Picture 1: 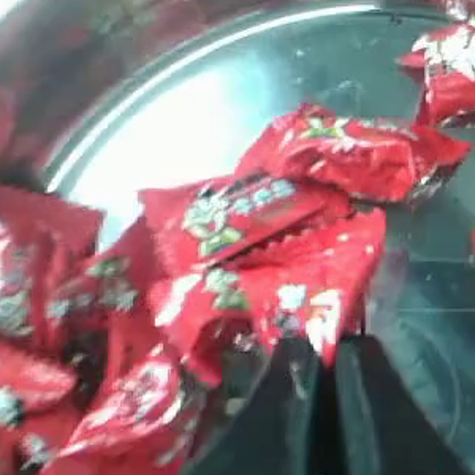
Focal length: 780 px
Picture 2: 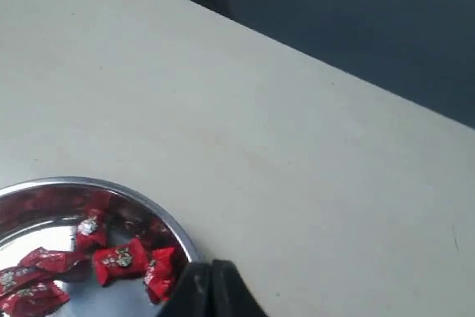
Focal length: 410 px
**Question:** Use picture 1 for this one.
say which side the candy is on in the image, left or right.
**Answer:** right

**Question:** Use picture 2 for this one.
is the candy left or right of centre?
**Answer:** left

